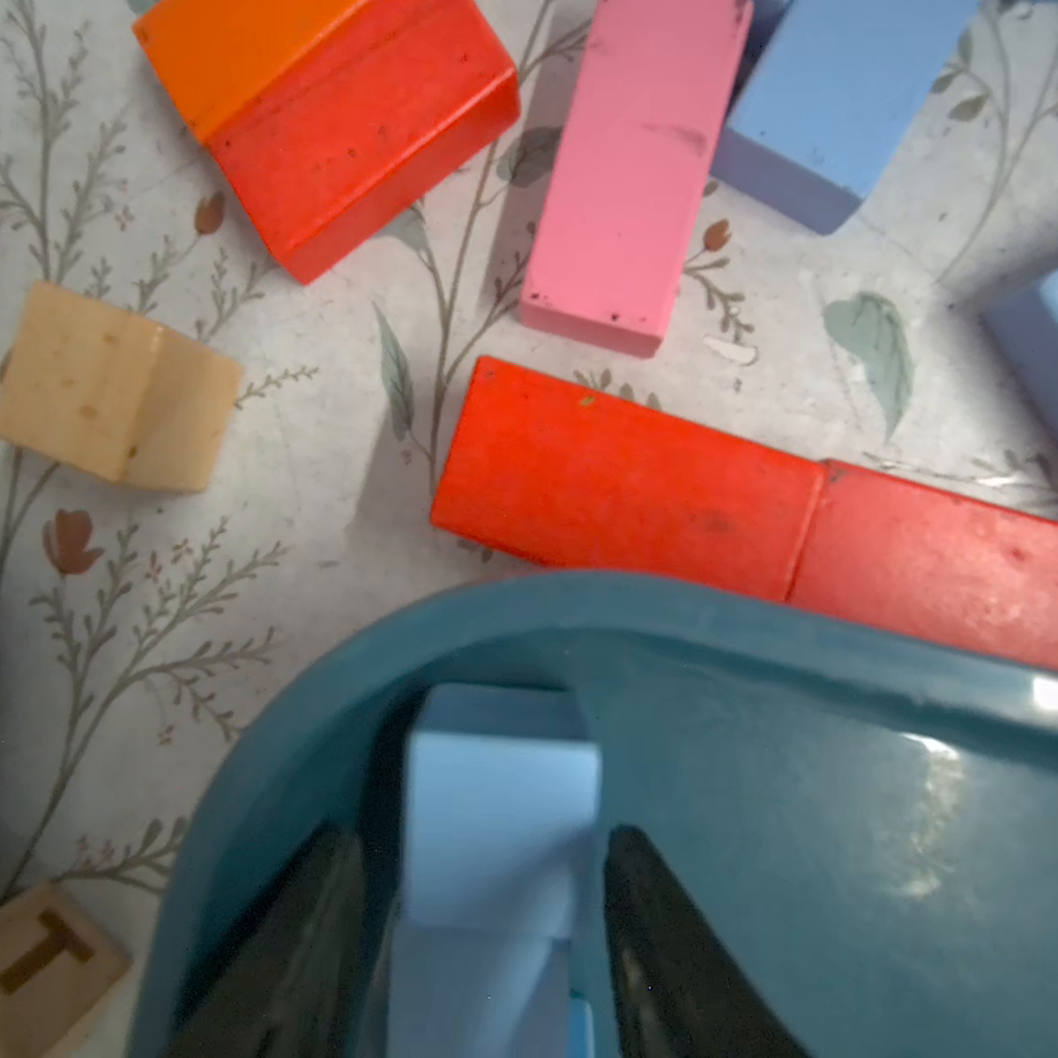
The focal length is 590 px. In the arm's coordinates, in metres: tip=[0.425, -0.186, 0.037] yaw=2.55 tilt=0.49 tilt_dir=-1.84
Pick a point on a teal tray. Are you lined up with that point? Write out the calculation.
Teal tray: at (987, 857)
Going straight down, the gripper lands at: (518, 787)
Gap right in the picture ≈ 0.085 m
Gap up in the picture ≈ -0.006 m
Picture right, in the arm's axes = (cos(yaw), sin(yaw)) = (cos(2.55), sin(2.55)) = (-0.830, 0.558)
Picture up, in the arm's axes = (-sin(yaw), cos(yaw)) = (-0.558, -0.830)
Move = gap right * picture right + gap up * picture up = 0.085 * (-0.830, 0.558) + (-0.006) * (-0.558, -0.830) = (-0.067, 0.052) m
Goal = tip + move = (0.425, -0.186) + (-0.067, 0.052) = (0.358, -0.134) m
Length of the move = sqrt((-0.067)^2 + 0.052^2) = 0.085 m
Lined up (within 0.02 m)? 0.085 >= 0.02, so no
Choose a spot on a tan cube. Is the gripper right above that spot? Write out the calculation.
Tan cube: at (5, 994)
Going straight down, the gripper lands at: (518, 787)
Gap right in the picture ≈ -0.101 m
Gap up in the picture ≈ -0.038 m
Picture right, in the arm's axes = (cos(yaw), sin(yaw)) = (cos(2.55), sin(2.55)) = (-0.830, 0.558)
Picture up, in the arm's axes = (-sin(yaw), cos(yaw)) = (-0.558, -0.830)
Move = gap right * picture right + gap up * picture up = -0.101 * (-0.830, 0.558) + (-0.038) * (-0.558, -0.830) = (0.105, -0.025) m
Goal = tip + move = (0.425, -0.186) + (0.105, -0.025) = (0.530, -0.211) m
Length of the move = sqrt(0.105^2 + (-0.025)^2) = 0.108 m
Lined up (within 0.02 m)? 0.108 >= 0.02, so no
